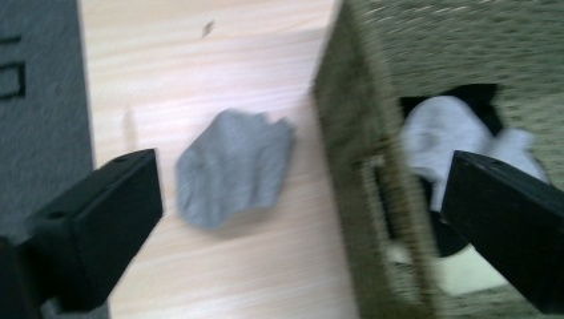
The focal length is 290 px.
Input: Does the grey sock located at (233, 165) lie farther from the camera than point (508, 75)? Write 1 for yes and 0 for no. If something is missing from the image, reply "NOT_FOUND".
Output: 0
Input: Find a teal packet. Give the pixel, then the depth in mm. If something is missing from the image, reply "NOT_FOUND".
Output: NOT_FOUND
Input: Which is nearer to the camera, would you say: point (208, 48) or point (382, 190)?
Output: point (382, 190)
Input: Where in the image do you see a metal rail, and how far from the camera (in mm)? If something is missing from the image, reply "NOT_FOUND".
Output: NOT_FOUND
